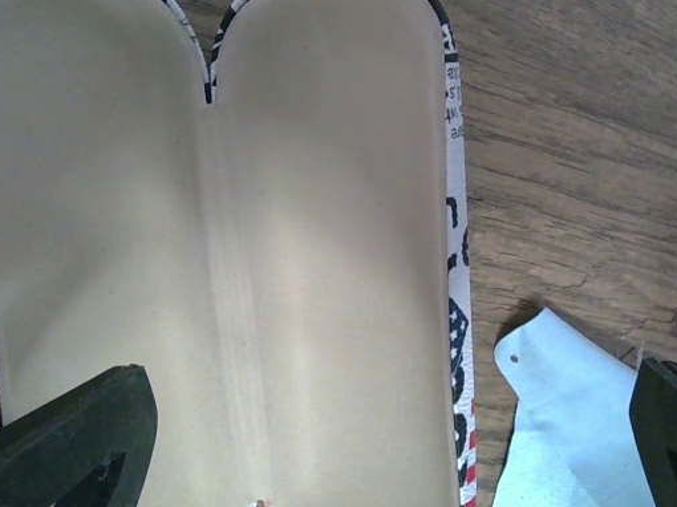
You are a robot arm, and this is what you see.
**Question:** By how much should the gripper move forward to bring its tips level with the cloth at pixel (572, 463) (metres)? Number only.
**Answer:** 0.058

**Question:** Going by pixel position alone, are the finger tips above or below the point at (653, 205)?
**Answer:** below

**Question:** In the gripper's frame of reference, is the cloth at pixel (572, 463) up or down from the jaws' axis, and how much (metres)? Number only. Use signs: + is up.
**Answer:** -0.092

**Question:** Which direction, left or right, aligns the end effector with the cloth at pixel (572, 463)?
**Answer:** right

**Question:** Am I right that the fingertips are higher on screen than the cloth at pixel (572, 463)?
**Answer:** yes

